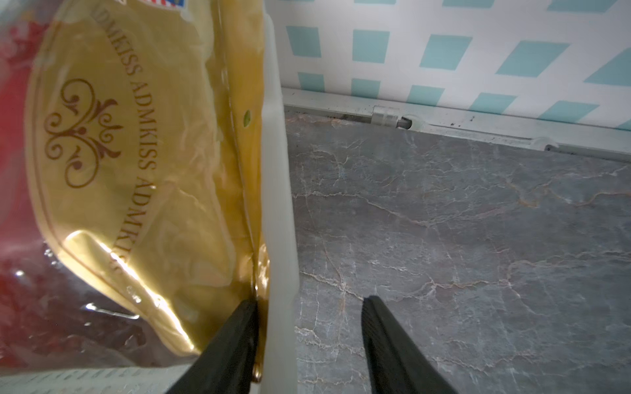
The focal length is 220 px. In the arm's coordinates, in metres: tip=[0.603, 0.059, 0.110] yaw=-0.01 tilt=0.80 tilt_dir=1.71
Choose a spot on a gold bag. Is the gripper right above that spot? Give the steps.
Gold bag: at (145, 99)
Spot straight below the gripper: (328, 295)
Gap right in the image ≈ -0.060 m
Gap up in the image ≈ 0.077 m
Image right, in the arm's axes = (cos(yaw), sin(yaw)) = (cos(-0.01), sin(-0.01)) = (1.000, -0.010)
Image up, in the arm's axes = (-sin(yaw), cos(yaw)) = (0.010, 1.000)
Move = gap right * image right + gap up * image up = -0.060 * (1.000, -0.010) + 0.077 * (0.010, 1.000) = (-0.059, 0.078) m
Goal = tip + move = (0.603, 0.059) + (-0.059, 0.078) = (0.544, 0.137) m
Distance to move = sqrt((-0.059)^2 + 0.078^2) = 0.098 m
Lined up (within 0.02 m)? 0.098 >= 0.02, so no
